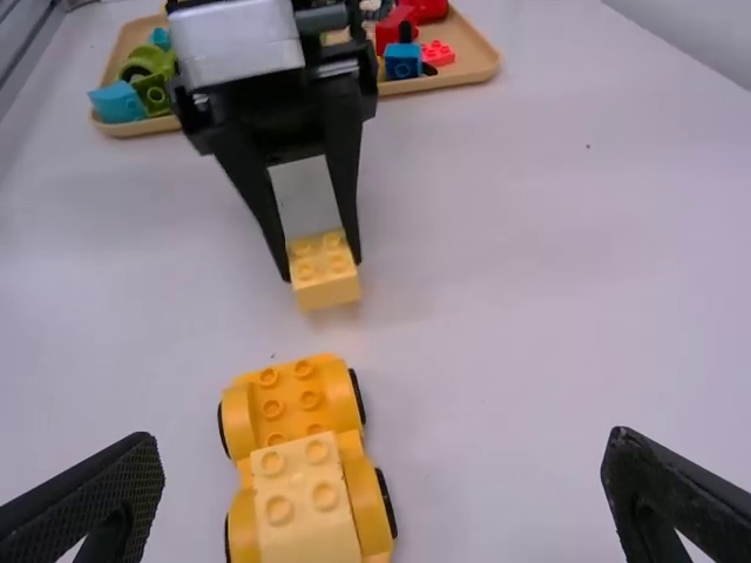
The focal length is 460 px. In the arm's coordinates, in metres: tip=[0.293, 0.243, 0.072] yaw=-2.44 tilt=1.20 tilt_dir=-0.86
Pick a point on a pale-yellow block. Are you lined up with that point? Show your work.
Pale-yellow block: pixel (303, 513)
Going straight down, the gripper lands at: (388, 555)
Error right in the picture ~ -0.028 m
Error up in the picture ~ 0.010 m
Picture right, in the arm's axes = (cos(yaw), sin(yaw)) = (cos(-2.44), sin(-2.44)) = (-0.764, -0.645)
Picture up, in the arm's axes = (-sin(yaw), cos(yaw)) = (0.645, -0.764)
Move = error right * picture right + error up * picture up = -0.028 * (-0.764, -0.645) + 0.010 * (0.645, -0.764) = (0.028, 0.010) m
Target = tip + move = (0.293, 0.243) + (0.028, 0.010) = (0.321, 0.253) m
Length of the move = sqrt(0.028**2 + 0.010**2) = 0.030 m
Lined up (within 0.02 m)? 0.030 >= 0.02, so no
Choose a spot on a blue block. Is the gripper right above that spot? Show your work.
Blue block: pixel (115, 102)
Going straight down, the gripper lands at: (388, 555)
Error right in the picture ~ -0.215 m
Error up in the picture ~ 0.323 m
Picture right, in the arm's axes = (cos(yaw), sin(yaw)) = (cos(-2.44), sin(-2.44)) = (-0.764, -0.645)
Picture up, in the arm's axes = (-sin(yaw), cos(yaw)) = (0.645, -0.764)
Move = error right * picture right + error up * picture up = -0.215 * (-0.764, -0.645) + 0.323 * (0.645, -0.764) = (0.373, -0.108) m
Target = tip + move = (0.293, 0.243) + (0.373, -0.108) = (0.666, 0.135) m
Length of the move = sqrt(0.373**2 + (-0.108)**2) = 0.388 m
Lined up (within 0.02 m)? 0.388 >= 0.02, so no
